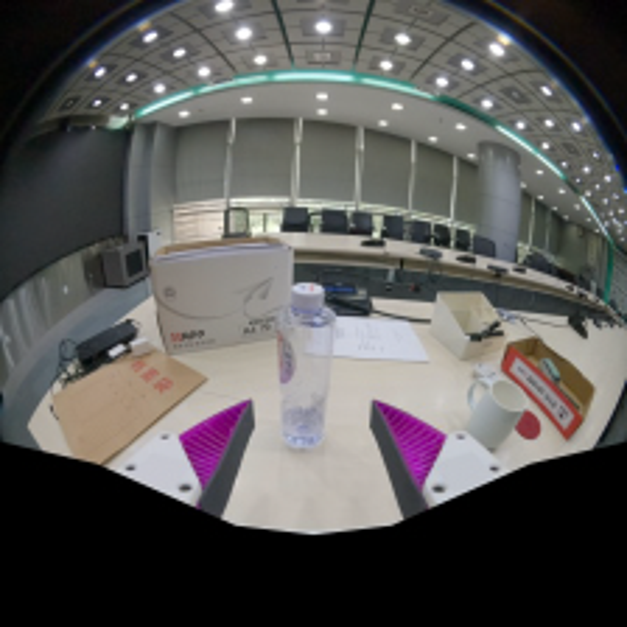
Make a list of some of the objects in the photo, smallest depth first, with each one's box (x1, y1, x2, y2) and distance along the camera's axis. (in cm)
1. clear plastic bottle: [277, 283, 336, 448]; 24.0 cm
2. white mug: [465, 378, 526, 451]; 25.8 cm
3. white cardboard box: [151, 238, 294, 355]; 47.6 cm
4. white open box: [431, 291, 507, 361]; 60.1 cm
5. white paper sheet: [333, 316, 428, 361]; 62.4 cm
6. black office chair: [473, 235, 495, 258]; 300.0 cm
7. black office chair: [224, 207, 249, 238]; 450.0 cm
8. black office chair: [280, 207, 311, 232]; 463.2 cm
9. black office chair: [322, 210, 347, 235]; 466.6 cm
10. black office chair: [350, 210, 372, 238]; 484.5 cm
11. black office chair: [381, 216, 403, 241]; 488.3 cm
12. black office chair: [409, 221, 431, 244]; 508.3 cm
13. black office chair: [434, 224, 451, 246]; 536.3 cm
14. black office chair: [453, 230, 470, 252]; 545.0 cm

